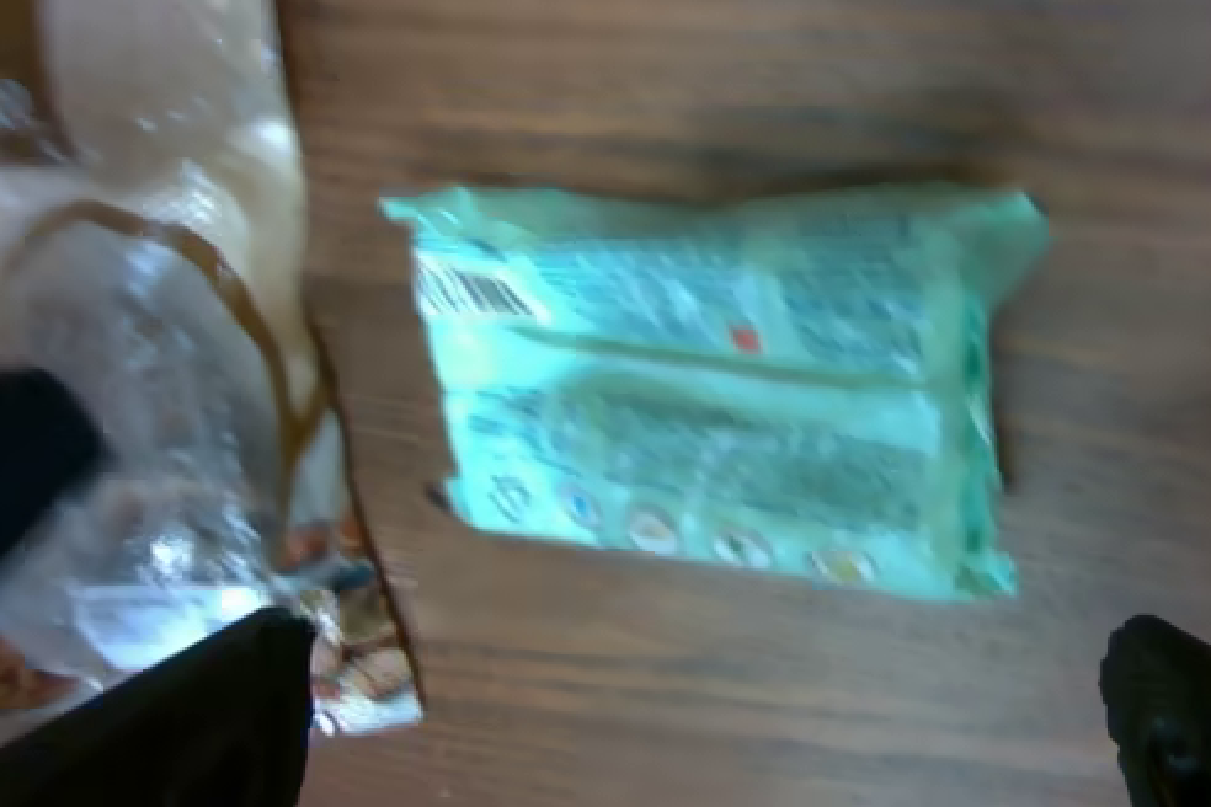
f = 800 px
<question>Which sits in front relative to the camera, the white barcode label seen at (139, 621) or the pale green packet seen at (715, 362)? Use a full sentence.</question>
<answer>Comparing the white barcode label seen at (139, 621) and the pale green packet seen at (715, 362), the smaller distance from the camera belongs to the pale green packet.</answer>
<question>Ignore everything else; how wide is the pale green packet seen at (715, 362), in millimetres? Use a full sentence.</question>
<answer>For the pale green packet seen at (715, 362), the width is 66 millimetres.</answer>
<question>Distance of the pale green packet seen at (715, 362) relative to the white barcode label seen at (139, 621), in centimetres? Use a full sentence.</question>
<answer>The distance separating the white barcode label seen at (139, 621) and the pale green packet seen at (715, 362) is roughly 17.7 centimetres.</answer>
